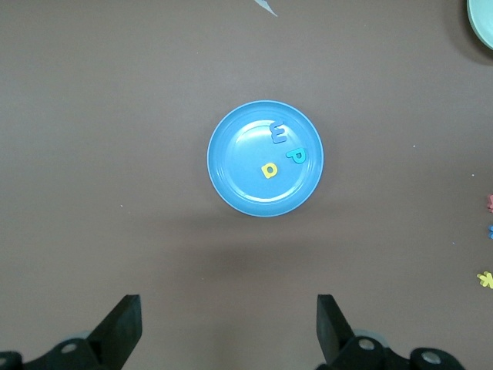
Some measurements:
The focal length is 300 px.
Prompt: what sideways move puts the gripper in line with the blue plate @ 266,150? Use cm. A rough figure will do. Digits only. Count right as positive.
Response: 4

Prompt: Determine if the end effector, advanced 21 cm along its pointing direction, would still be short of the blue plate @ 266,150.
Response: Yes.

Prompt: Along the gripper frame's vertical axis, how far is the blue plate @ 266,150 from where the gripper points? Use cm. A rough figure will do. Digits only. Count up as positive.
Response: 10

